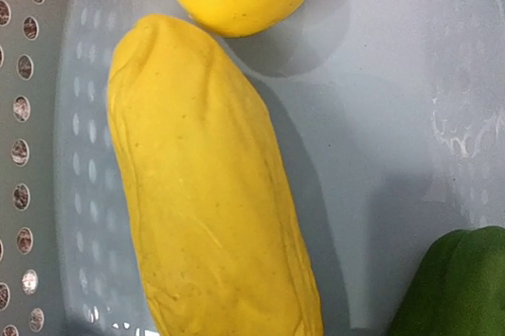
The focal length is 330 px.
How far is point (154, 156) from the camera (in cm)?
6.4
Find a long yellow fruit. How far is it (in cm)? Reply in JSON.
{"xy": [212, 223], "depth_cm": 6.6}
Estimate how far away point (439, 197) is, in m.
0.11
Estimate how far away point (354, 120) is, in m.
0.11
